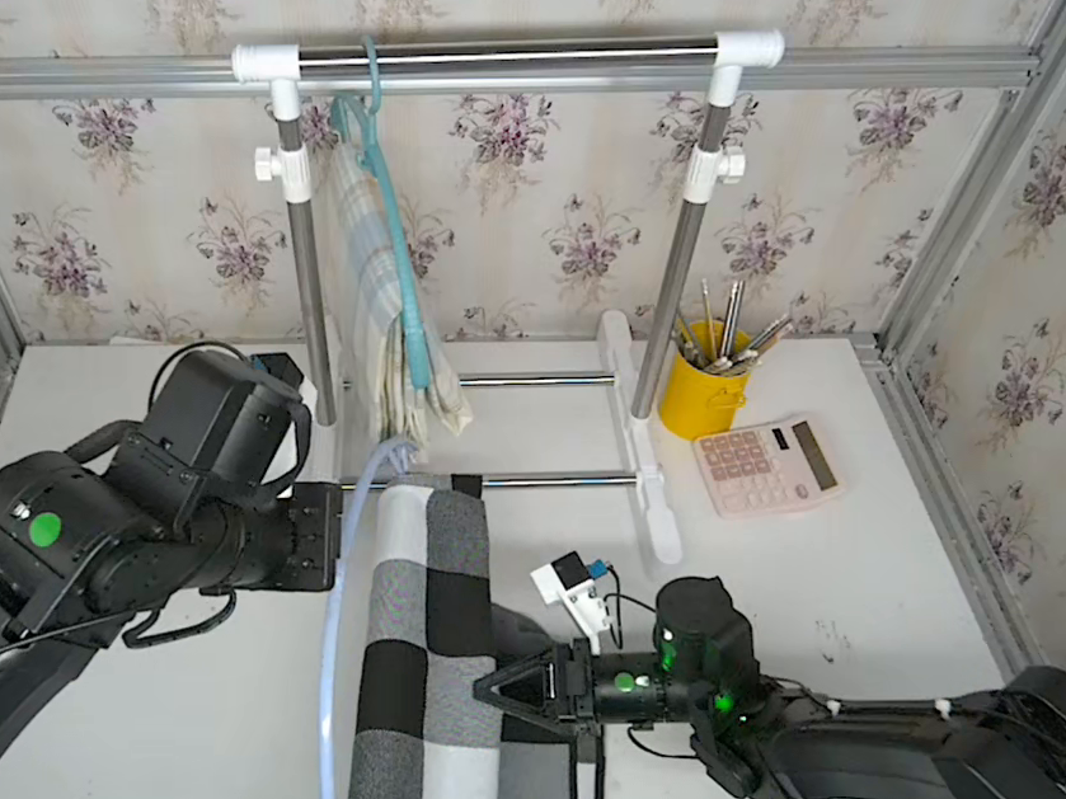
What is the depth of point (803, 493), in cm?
105.4
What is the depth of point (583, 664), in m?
0.729
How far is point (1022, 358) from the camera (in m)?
1.047
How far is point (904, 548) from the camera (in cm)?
103.9
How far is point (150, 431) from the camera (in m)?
0.458
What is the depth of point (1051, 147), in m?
0.991
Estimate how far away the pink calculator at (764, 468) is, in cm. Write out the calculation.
Opposite edges: (702, 485), (827, 451)
Actual span ≈ 15.1 cm
Span in the image = √((827 − 702)² + (485 − 451)²) = 130 px
Focal length ≈ 930 px
Distance from the camera = focal length × actual span / span in the image = 930 × 15.1 / 130 = 108.0 cm
